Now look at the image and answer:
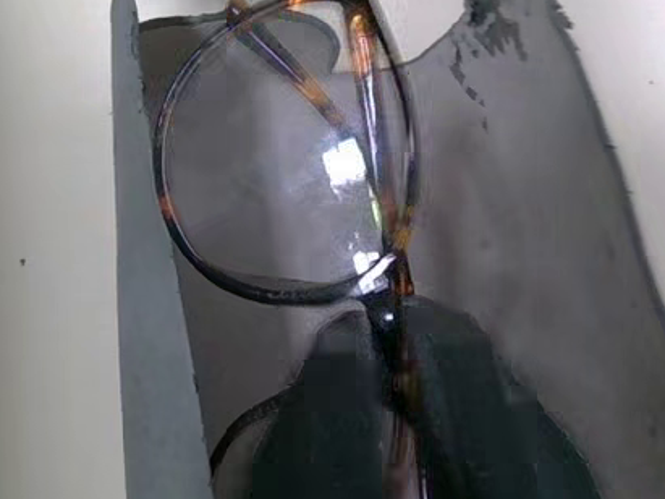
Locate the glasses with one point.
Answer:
(283, 169)

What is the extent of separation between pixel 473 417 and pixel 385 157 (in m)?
0.08

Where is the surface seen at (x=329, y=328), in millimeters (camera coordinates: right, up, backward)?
(0, -11, -88)

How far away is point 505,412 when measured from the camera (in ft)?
0.22

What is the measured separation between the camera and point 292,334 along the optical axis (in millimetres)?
122

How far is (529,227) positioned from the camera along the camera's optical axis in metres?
0.16

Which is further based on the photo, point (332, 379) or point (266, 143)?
point (266, 143)

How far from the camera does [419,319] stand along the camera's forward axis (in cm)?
8.5

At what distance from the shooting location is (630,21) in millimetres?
193

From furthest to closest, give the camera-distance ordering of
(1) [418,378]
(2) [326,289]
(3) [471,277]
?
(3) [471,277] → (2) [326,289] → (1) [418,378]

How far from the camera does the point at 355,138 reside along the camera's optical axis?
0.14 m

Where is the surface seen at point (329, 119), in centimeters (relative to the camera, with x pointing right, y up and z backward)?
(-0.1, 2.8, -13.8)

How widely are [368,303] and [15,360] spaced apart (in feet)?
0.27

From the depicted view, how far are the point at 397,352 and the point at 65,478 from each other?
0.08 m

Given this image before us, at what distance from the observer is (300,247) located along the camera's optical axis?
124mm

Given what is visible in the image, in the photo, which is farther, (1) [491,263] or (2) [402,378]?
(1) [491,263]

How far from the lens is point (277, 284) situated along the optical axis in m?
0.12

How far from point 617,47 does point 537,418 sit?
153mm
